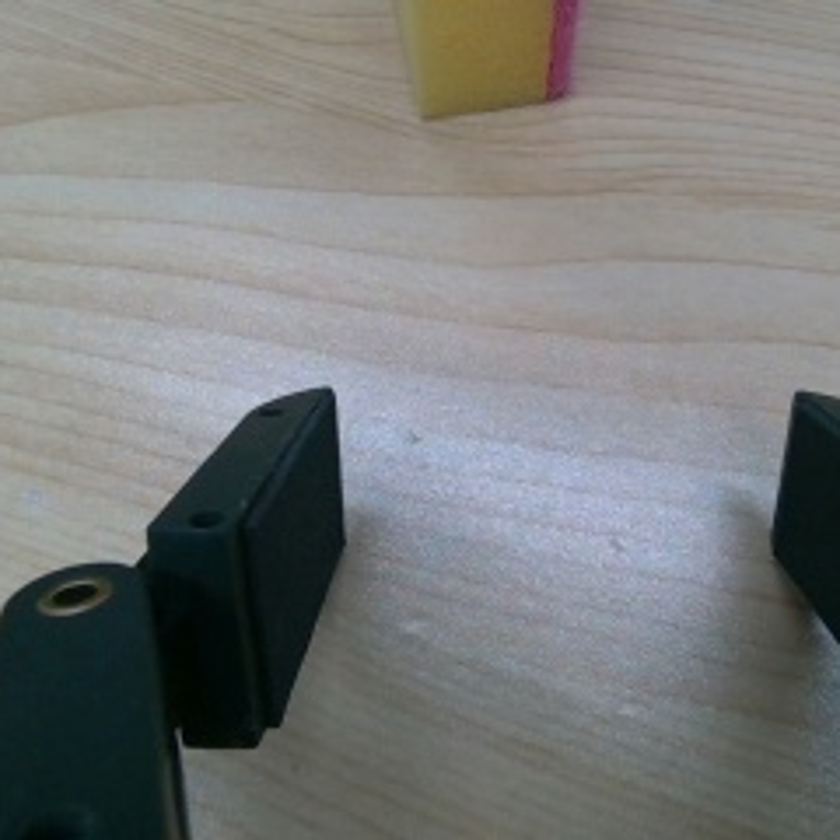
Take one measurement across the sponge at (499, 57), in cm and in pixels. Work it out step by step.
Actual size ≈ 3.0 cm
Edge pixels: (407, 57), (568, 57)
Size in the image = 568 − 407 = 161 px
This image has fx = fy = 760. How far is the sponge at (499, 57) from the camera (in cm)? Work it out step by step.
Depth = focal length × actual size ÷ size in the image = 760 × 3.0 ÷ 161 = 14.2 cm
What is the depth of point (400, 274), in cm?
13.0
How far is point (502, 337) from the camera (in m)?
0.124
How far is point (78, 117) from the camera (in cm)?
14.8
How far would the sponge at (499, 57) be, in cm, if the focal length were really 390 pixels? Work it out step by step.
Depth = focal length × actual size ÷ size in the image = 390 × 3.0 ÷ 161 = 7.3 cm
